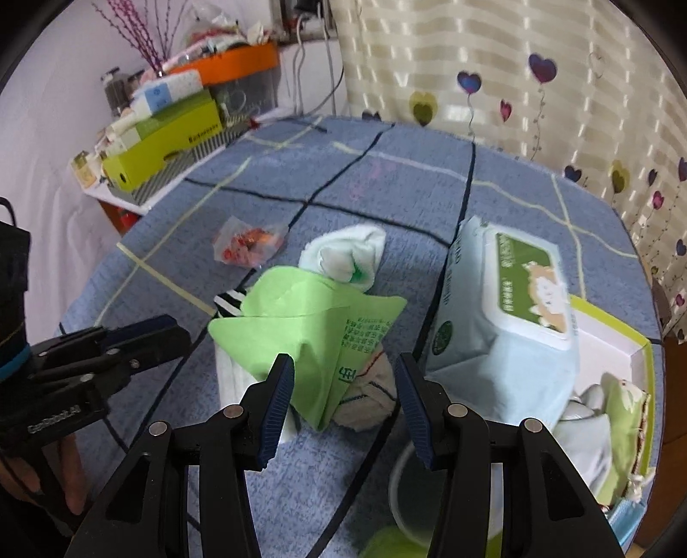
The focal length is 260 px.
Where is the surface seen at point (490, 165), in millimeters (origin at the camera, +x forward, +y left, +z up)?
(343, -239, 203)

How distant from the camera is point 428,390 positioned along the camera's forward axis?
0.087 m

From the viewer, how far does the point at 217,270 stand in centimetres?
24.4

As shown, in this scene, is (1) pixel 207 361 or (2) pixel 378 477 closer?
(2) pixel 378 477

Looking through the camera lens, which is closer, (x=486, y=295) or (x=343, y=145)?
(x=486, y=295)

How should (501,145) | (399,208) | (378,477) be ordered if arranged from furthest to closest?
(501,145) → (399,208) → (378,477)

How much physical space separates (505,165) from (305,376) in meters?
0.444

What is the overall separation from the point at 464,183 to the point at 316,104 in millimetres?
504

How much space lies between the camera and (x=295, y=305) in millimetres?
153

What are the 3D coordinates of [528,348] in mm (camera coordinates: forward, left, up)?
(109, -96, -29)

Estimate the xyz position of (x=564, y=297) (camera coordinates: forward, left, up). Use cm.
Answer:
(12.5, -14.3, -0.3)

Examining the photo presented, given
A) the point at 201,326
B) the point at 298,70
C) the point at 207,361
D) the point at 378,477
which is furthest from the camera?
the point at 298,70

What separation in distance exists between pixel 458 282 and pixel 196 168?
459 mm

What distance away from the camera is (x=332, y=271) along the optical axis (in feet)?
0.578

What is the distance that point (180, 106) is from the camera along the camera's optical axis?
0.375 metres

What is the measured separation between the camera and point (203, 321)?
0.692 ft

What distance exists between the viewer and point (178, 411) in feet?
0.535

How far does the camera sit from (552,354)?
0.106 meters

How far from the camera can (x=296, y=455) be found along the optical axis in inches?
5.79

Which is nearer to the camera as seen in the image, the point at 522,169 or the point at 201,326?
the point at 201,326

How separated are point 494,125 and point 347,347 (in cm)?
52.3

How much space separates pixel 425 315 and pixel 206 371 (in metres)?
0.180

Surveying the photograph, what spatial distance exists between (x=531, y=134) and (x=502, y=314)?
54.3 centimetres
